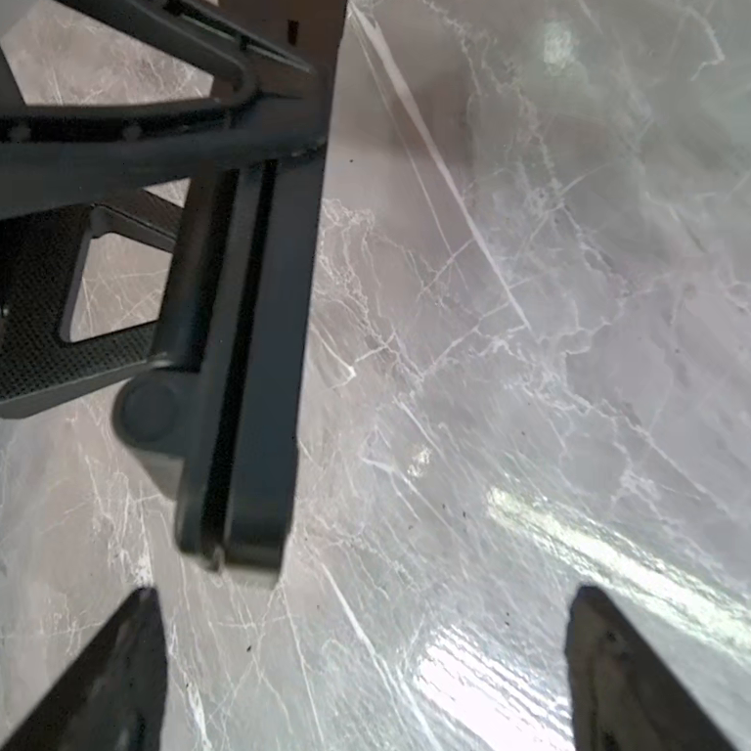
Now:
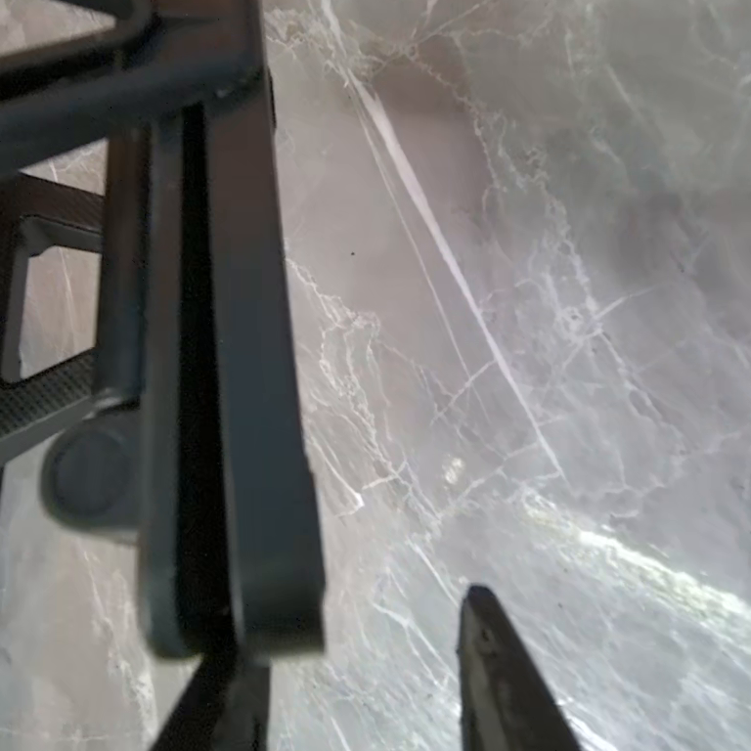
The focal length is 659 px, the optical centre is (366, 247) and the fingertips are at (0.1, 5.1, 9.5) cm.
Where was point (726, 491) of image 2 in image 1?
[658, 321]
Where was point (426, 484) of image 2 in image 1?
[412, 350]
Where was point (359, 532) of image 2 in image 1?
[351, 399]
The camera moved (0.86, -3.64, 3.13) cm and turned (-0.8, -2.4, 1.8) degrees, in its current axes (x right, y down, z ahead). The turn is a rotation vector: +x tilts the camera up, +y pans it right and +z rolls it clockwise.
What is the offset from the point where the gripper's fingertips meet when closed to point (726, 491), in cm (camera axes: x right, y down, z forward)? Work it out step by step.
Match in image 1: (658, 321)
Lens distortion: small
Corrected for the turn = (658, 321) rotated by (0.8, 2.4, -1.8) degrees = (693, 303)
Disparity in y = 303 - 491 = -188 px
Pixels from centre = 303 - 247 = 56 px
Depth = (focal length · move down - pixels from centre · move ahead) / disparity = (659 · (-3.64) - 56 · 3.13) / (-188) = (-2398.76 - 175.28) / (-188) = -2574.04 / (-188) = 13.7 cm
Right of the camera ≈ 7.5 cm
Down from the camera ≈ 4.7 cm
Offset = (right, down, depth) - fingertips = (7.5, 4.7, 13.7) - (0.1, 5.1, 9.5) = (7.4, -0.4, 4.2) cm
Is that point where the fingertips would close? no
